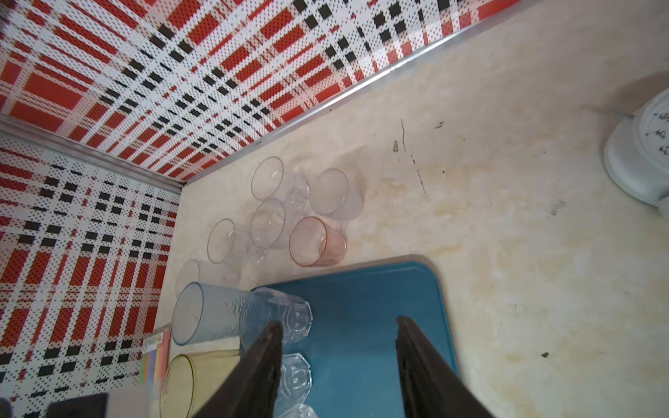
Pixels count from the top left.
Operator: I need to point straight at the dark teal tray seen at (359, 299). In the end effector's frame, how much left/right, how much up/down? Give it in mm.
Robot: Right 34 mm; down 200 mm.
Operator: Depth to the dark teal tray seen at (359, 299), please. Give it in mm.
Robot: 369 mm.
